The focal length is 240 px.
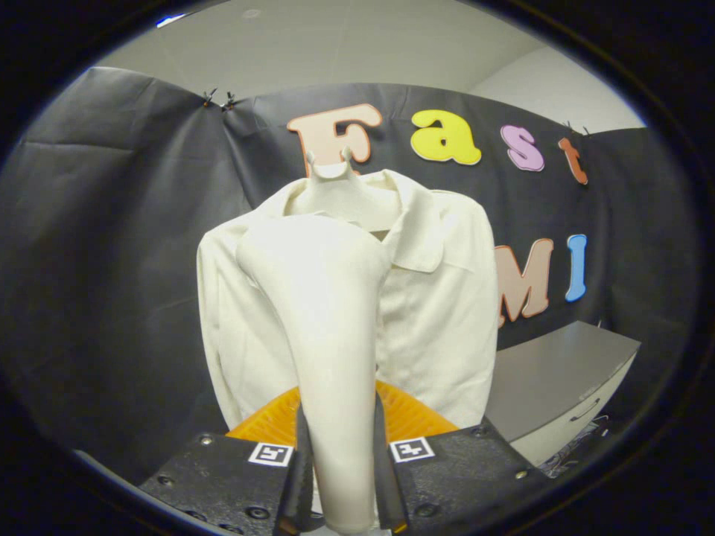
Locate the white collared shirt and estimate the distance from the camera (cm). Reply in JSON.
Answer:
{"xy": [435, 313], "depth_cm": 26.3}

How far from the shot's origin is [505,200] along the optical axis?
62.1 cm

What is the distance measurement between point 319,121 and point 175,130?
1.403 ft

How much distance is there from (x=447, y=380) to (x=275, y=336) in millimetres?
223

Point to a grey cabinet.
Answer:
[558, 380]

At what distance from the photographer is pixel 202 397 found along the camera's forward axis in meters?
0.348

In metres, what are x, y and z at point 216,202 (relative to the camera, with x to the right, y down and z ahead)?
(-0.356, -0.194, 0.515)

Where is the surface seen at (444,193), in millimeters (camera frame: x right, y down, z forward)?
(116, -113, 291)

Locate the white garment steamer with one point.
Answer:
[327, 313]

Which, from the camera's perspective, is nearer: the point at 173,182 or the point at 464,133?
the point at 173,182

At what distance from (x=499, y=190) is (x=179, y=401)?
1.044 m

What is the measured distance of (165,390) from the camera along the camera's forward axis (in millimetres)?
287

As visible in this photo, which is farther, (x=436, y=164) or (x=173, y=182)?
(x=436, y=164)

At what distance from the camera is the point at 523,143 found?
0.604 m

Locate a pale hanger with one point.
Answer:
[332,170]

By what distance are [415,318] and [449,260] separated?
3.42 inches

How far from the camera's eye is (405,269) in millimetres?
256

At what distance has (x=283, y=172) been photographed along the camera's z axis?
0.609m

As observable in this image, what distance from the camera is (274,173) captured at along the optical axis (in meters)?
0.610

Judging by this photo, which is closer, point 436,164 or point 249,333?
point 249,333

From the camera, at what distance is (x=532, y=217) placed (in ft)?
2.046
